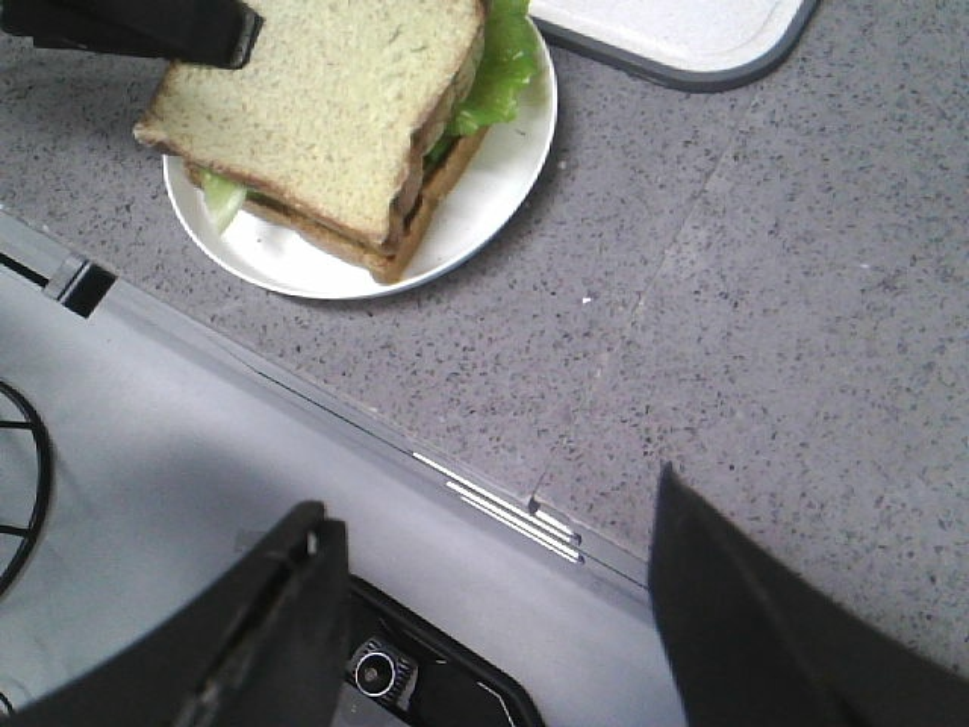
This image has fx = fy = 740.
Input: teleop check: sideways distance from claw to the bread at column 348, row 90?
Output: 5.4 centimeters left
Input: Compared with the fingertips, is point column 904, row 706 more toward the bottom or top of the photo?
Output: Bottom
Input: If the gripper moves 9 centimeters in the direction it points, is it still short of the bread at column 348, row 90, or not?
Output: Yes
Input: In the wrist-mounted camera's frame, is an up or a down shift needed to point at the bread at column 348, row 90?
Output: Up
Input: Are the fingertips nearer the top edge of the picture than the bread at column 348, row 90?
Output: No
